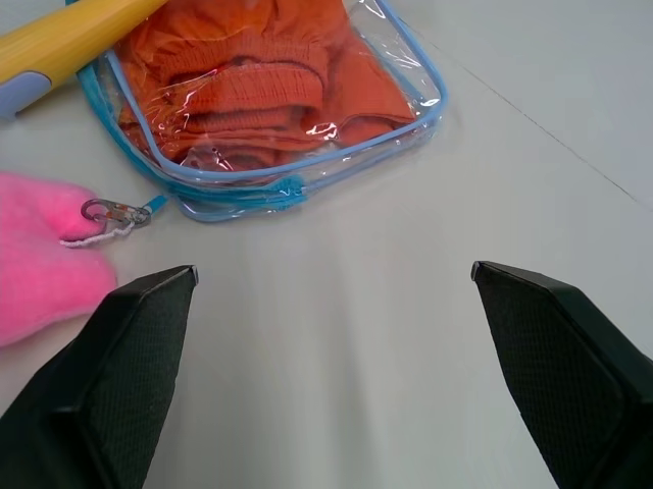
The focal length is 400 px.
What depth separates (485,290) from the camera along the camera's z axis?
0.098 metres

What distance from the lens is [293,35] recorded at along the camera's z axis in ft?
0.872

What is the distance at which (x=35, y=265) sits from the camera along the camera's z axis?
16.7cm

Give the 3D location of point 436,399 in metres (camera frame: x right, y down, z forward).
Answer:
(0.057, 0.077, 0.198)

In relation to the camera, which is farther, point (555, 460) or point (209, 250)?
point (209, 250)

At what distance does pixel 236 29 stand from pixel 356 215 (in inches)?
5.71

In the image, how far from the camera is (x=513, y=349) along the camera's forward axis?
0.278ft

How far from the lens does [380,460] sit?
0.602ft

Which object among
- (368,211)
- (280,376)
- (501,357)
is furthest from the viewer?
(368,211)

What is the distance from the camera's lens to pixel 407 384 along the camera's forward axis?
201 mm

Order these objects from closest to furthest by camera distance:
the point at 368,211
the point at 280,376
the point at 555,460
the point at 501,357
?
1. the point at 555,460
2. the point at 501,357
3. the point at 280,376
4. the point at 368,211

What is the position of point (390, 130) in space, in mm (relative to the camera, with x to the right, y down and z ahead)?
(46, -74, 262)

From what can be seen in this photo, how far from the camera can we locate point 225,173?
0.671 ft

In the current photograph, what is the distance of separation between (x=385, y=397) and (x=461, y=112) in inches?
8.48

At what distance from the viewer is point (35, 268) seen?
167 mm

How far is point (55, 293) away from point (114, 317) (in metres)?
0.128

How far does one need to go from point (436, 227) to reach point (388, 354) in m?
0.086

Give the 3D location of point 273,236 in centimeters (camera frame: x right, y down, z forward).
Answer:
(-2.7, -0.4, 23.6)

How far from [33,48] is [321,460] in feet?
0.882

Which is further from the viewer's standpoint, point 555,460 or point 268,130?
point 268,130

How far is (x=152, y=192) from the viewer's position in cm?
23.6

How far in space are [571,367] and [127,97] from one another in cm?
24.7
